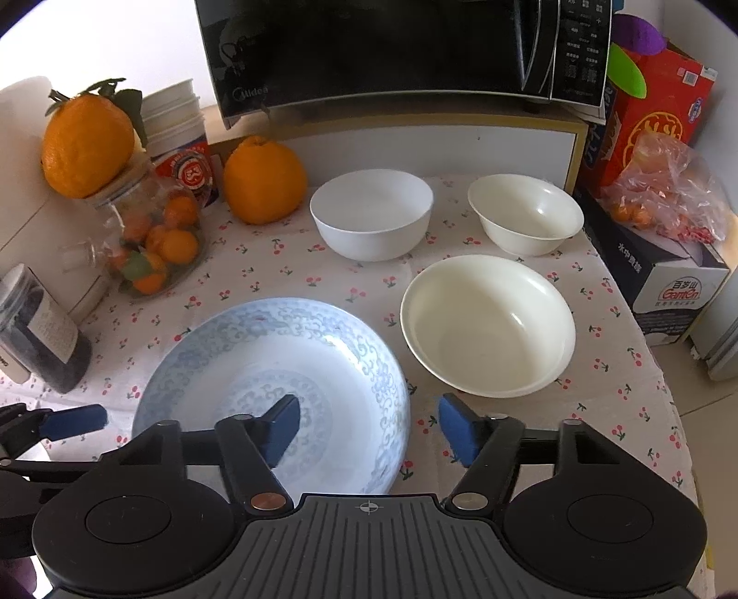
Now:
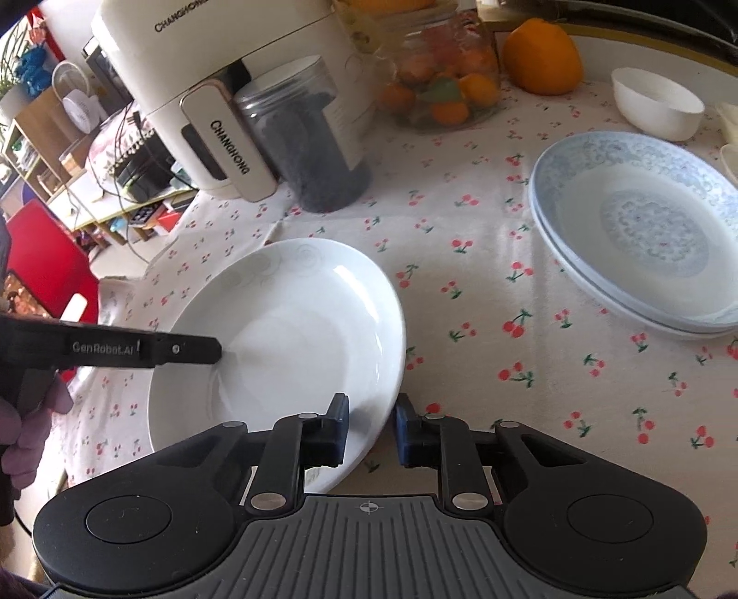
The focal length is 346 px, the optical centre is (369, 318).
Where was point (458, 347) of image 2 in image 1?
hidden
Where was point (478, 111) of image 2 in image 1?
[176, 272]
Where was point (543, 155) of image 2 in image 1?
[164, 359]
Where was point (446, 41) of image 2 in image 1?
[136, 209]
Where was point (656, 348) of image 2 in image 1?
hidden
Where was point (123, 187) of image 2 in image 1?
out of view
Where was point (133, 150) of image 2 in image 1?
out of view
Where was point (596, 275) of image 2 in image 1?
hidden
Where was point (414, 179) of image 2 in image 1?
[111, 364]
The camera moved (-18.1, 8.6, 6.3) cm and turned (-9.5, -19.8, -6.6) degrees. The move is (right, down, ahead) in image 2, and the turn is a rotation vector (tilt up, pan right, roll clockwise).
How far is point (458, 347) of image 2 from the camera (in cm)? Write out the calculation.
Same point in image 1: hidden, so can't triangulate
Depth by eye ≈ 17.8 cm
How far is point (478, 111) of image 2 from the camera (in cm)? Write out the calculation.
Same point in image 1: (176, 272)
Lens distortion: too large to triangulate
Depth by eye ≈ 28.6 cm
